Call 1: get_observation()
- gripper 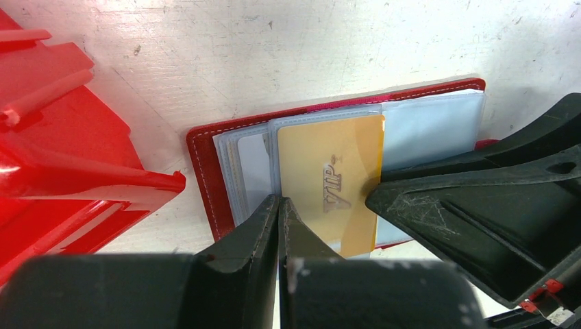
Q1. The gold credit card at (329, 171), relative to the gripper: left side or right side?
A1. right

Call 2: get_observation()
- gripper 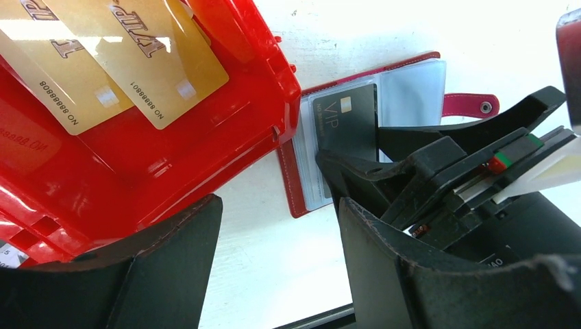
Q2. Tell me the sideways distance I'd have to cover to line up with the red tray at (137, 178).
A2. left: 3.7 inches

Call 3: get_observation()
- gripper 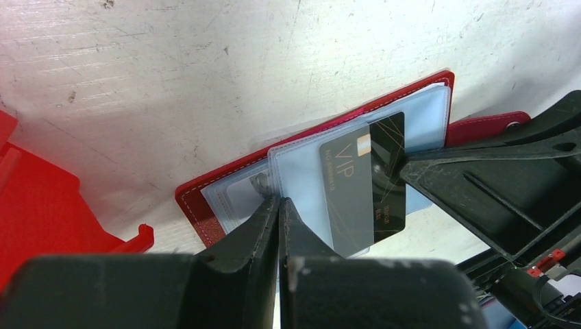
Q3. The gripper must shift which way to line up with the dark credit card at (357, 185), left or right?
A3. right

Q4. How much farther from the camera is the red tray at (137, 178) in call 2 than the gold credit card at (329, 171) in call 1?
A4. 1.5 inches

